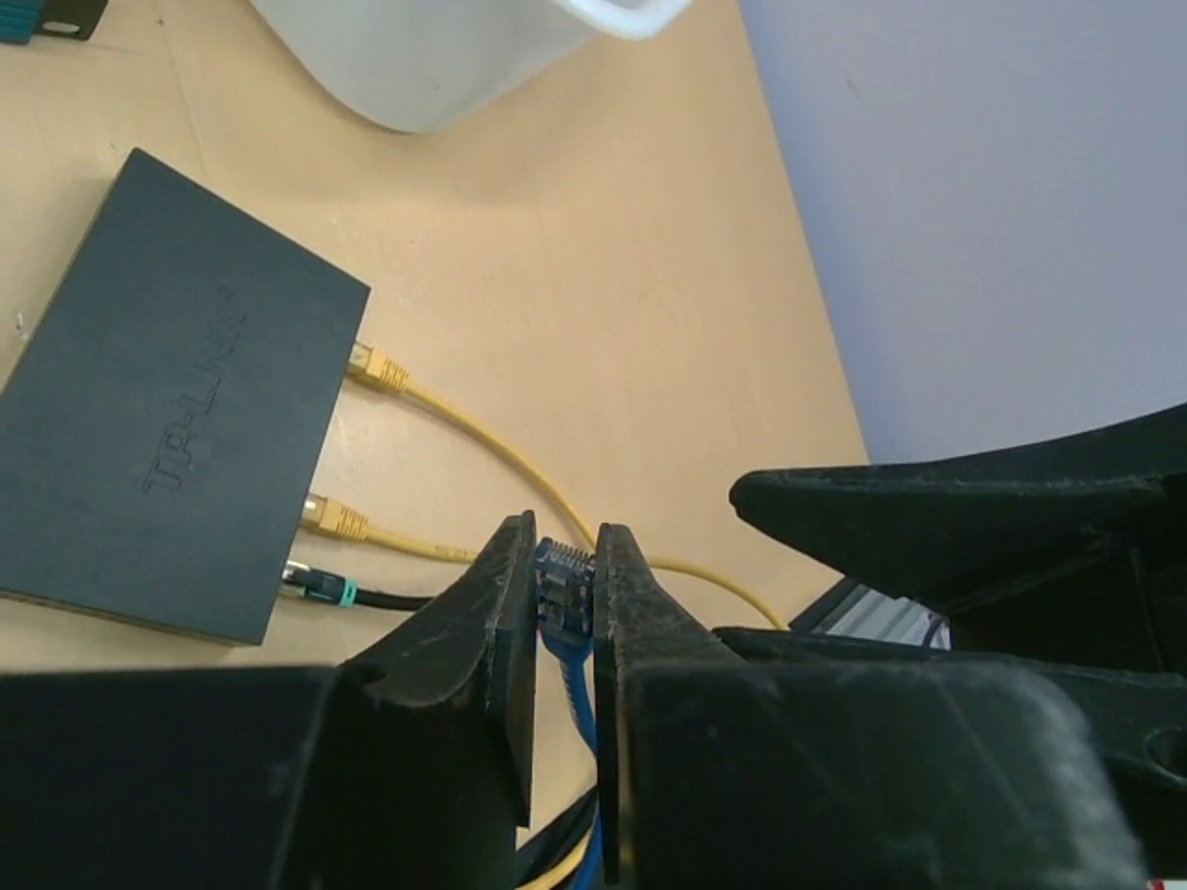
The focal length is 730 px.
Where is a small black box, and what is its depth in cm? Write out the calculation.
Pixel: (167, 406)
Opposite edges: (104, 610), (228, 204)
Size in the image = sqrt((228 - 104)^2 + (610 - 204)^2) = 425 px
Physical size ≈ 15.4 cm
Distance from the camera = focal length * physical size / size in the image = 730 * 15.4 / 425 = 26.5 cm
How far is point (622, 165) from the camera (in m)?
0.521
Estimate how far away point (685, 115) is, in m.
0.606
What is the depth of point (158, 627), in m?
0.240
